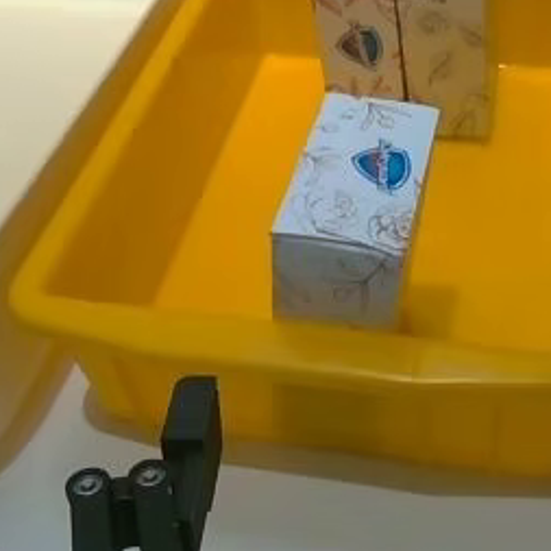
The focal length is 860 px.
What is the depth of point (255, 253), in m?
0.360
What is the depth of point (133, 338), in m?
0.245
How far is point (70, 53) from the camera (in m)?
0.478
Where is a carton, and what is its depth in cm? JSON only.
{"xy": [349, 212], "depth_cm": 22.4}
